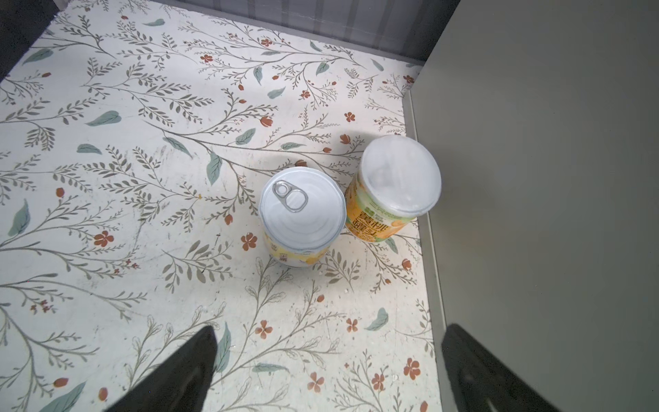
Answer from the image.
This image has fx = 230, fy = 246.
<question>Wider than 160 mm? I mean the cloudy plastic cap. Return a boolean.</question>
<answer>false</answer>
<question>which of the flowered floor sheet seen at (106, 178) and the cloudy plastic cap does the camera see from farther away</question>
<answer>flowered floor sheet</answer>
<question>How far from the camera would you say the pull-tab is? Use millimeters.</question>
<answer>201</answer>
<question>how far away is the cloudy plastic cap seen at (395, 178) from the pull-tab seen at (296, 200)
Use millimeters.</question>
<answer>88</answer>
